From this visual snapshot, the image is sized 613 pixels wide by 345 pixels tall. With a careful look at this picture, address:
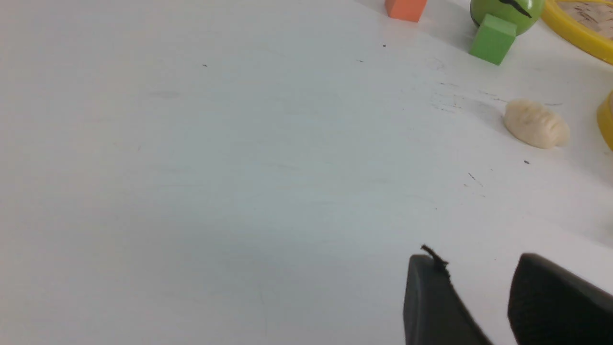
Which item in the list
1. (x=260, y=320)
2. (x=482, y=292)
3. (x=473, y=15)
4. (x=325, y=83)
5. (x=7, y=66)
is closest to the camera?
(x=260, y=320)

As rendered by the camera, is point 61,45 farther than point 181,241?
Yes

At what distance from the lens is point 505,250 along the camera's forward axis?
275 mm

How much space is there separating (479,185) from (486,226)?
0.041 m

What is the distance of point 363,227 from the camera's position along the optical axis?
26.2 centimetres

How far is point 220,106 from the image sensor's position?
313mm

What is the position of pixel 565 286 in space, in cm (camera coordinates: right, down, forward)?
(5.8, 2.5, 9.9)

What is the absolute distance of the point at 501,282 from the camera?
25.5 cm

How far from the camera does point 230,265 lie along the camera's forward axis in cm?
22.4

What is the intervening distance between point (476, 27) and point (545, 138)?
19.6 cm

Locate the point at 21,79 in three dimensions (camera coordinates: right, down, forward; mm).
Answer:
(-191, -65, 287)

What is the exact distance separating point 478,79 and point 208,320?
35.6 cm

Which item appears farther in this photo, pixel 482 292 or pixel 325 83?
pixel 325 83

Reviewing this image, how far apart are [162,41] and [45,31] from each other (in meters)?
0.084

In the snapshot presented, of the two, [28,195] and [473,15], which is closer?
[28,195]

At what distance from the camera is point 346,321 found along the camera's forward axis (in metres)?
0.216

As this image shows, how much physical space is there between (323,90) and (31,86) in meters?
0.207

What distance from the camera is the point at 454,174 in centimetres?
31.8

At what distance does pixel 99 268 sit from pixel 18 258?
36 mm

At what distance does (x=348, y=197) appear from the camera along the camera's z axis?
27.8 centimetres

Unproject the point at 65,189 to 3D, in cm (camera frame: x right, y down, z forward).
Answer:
(-13.1, 0.6, 23.4)

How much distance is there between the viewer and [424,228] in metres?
0.273

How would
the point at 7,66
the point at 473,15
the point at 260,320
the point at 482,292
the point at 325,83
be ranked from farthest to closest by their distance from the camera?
the point at 473,15 > the point at 325,83 > the point at 7,66 > the point at 482,292 > the point at 260,320
